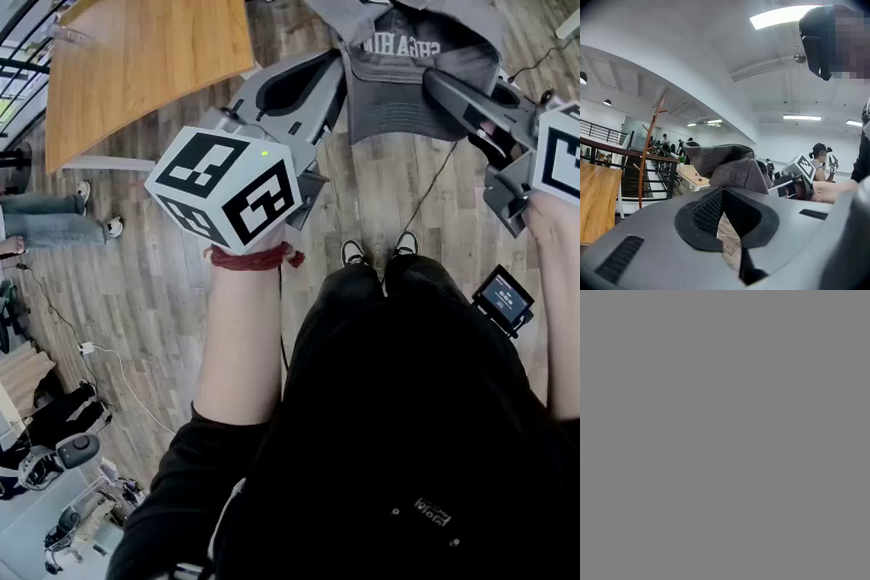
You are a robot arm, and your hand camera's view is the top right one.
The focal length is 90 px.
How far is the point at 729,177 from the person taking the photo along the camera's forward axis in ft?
0.355

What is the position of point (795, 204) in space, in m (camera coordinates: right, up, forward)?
(0.059, -0.050, 0.050)

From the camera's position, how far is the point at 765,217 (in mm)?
46

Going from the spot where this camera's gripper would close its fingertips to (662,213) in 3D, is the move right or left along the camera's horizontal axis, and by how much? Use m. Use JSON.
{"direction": "left", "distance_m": 0.057}

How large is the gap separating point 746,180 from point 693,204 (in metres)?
0.067

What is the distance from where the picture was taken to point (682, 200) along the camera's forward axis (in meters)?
0.067

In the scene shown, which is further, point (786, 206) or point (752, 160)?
point (752, 160)

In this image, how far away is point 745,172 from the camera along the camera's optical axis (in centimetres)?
10.4

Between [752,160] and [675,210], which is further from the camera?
[752,160]

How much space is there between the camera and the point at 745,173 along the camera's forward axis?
0.104 meters

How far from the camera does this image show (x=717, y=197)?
0.083m

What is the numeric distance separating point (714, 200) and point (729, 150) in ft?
0.216

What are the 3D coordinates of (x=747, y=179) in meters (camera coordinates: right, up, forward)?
(0.029, -0.044, 0.102)

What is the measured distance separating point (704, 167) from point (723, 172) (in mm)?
31

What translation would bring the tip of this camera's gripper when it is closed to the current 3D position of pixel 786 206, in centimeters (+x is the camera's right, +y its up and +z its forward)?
(4.0, 0.3, -5.9)

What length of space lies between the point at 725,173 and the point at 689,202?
0.058m

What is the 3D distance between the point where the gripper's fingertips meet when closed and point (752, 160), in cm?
4.2

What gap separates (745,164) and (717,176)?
0.136 ft

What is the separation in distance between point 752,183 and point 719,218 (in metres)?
0.060

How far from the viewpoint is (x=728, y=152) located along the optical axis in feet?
0.389

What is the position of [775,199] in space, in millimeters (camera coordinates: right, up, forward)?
(47, -51, 65)

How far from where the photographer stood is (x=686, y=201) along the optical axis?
0.065 meters

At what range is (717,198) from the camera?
0.273 feet
